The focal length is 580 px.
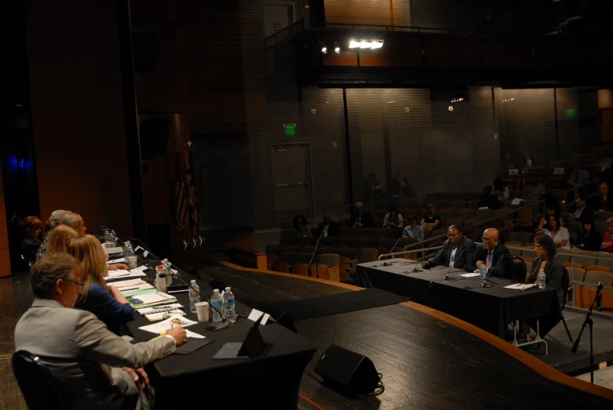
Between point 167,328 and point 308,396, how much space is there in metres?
1.03

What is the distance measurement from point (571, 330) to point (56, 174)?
298 inches

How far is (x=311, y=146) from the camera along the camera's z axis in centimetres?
1358

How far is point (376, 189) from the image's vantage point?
14.1 meters

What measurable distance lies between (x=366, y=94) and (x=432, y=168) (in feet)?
8.44

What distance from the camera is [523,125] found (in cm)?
1591

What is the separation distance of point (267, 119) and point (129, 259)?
8.24 m

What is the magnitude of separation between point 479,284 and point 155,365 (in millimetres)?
3699

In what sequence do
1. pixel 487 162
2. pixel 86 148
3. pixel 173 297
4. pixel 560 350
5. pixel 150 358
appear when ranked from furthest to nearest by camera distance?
1. pixel 487 162
2. pixel 86 148
3. pixel 560 350
4. pixel 173 297
5. pixel 150 358

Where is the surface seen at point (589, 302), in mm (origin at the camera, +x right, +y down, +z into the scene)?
(2899, 1004, 5957)

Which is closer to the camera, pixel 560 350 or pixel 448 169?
pixel 560 350

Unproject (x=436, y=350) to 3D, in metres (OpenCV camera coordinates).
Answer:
(0.93, 1.05, 4.20)

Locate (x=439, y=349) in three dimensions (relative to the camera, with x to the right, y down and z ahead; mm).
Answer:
(964, 1049, 4230)

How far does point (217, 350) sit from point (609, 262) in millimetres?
4961

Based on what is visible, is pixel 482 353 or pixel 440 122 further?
pixel 440 122

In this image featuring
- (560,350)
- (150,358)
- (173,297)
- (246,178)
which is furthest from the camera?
(246,178)

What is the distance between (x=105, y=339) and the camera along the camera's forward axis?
2.15m

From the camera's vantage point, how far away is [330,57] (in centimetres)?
1290

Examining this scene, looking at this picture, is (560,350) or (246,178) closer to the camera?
(560,350)

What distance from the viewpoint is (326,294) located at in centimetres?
625

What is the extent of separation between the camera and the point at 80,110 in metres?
9.34

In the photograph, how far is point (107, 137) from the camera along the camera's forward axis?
31.4 feet

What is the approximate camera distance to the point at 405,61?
1374 cm
